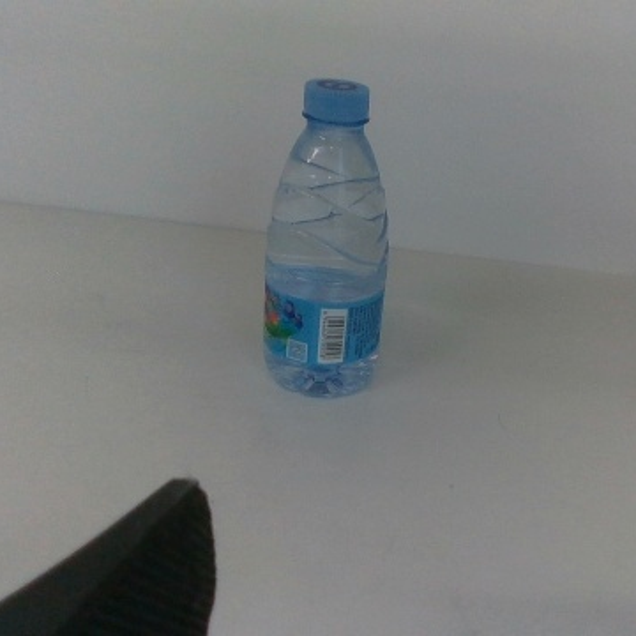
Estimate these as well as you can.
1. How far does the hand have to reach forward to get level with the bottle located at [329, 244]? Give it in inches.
Roughly 12.0 inches
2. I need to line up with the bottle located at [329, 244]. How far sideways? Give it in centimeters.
5.0 centimeters left
